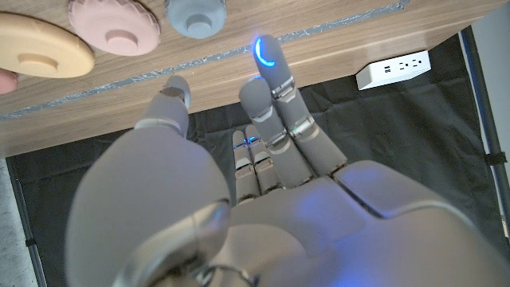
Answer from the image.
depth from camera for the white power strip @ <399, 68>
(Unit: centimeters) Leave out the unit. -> 42.9
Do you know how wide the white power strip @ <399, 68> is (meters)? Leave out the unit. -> 0.055
